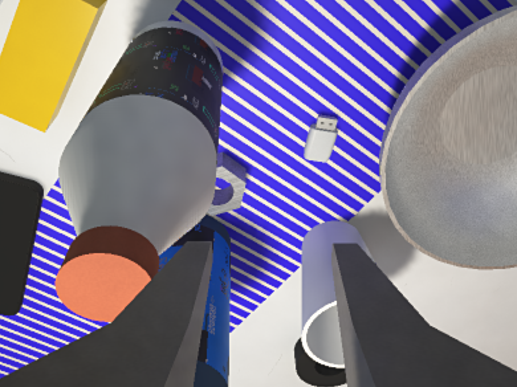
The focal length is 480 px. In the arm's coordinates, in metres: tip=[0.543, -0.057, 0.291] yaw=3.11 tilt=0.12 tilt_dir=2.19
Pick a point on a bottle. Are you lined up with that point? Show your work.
Bottle: at (139, 166)
Going straight down, the gripper lands at: (250, 19)
Gap right in the image ≈ -0.044 m
Gap up in the image ≈ -0.011 m
Image right, in the arm's axes = (cos(yaw), sin(yaw)) = (cos(3.11), sin(3.11)) = (-1.000, 0.032)
Image up, in the arm's axes = (-sin(yaw), cos(yaw)) = (-0.032, -1.000)
Move = gap right × image right + gap up × image up = -0.044 × (-1.000, 0.032) + (-0.011) × (-0.032, -1.000) = (0.044, 0.010) m
Goal = tip + move = (0.543, -0.057) + (0.044, 0.010) = (0.587, -0.047) m
Distance to move = √(0.044² + 0.010²) = 0.045 m
Lined up (within 0.02 m)? 0.045 ≥ 0.02, so no
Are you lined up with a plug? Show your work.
Plug: at (321, 139)
Going straight down, the gripper lands at: (250, 19)
Gap right in the image ≈ 0.051 m
Gap up in the image ≈ -0.082 m
Image right, in the arm's axes = (cos(yaw), sin(yaw)) = (cos(3.11), sin(3.11)) = (-1.000, 0.032)
Image up, in the arm's axes = (-sin(yaw), cos(yaw)) = (-0.032, -1.000)
Move = gap right × image right + gap up × image up = 0.051 × (-1.000, 0.032) + (-0.082) × (-0.032, -1.000) = (-0.048, 0.084) m
Goal = tip + move = (0.543, -0.057) + (-0.048, 0.084) = (0.495, 0.027) m
Distance to move = √((-0.048)² + 0.084²) = 0.097 m
Lined up (within 0.02 m)? 0.097 ≥ 0.02, so no
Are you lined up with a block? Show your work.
Block: at (44, 48)
Going straight down, the gripper lands at: (250, 19)
Gap right in the image ≈ -0.121 m
Gap up in the image ≈ -0.010 m
Image right, in the arm's axes = (cos(yaw), sin(yaw)) = (cos(3.11), sin(3.11)) = (-1.000, 0.032)
Image up, in the arm's axes = (-sin(yaw), cos(yaw)) = (-0.032, -1.000)
Move = gap right × image right + gap up × image up = -0.121 × (-1.000, 0.032) + (-0.010) × (-0.032, -1.000) = (0.121, 0.006) m
Goal = tip + move = (0.543, -0.057) + (0.121, 0.006) = (0.664, -0.051) m
Distance to move = √(0.121² + 0.006²) = 0.121 m
Lined up (within 0.02 m)? 0.121 ≥ 0.02, so no
